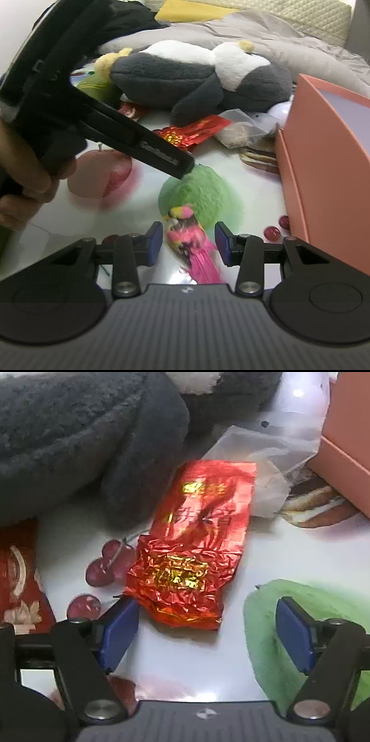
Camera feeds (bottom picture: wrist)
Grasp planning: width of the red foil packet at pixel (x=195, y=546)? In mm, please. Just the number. 51
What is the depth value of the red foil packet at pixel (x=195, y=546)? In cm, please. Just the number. 17.9
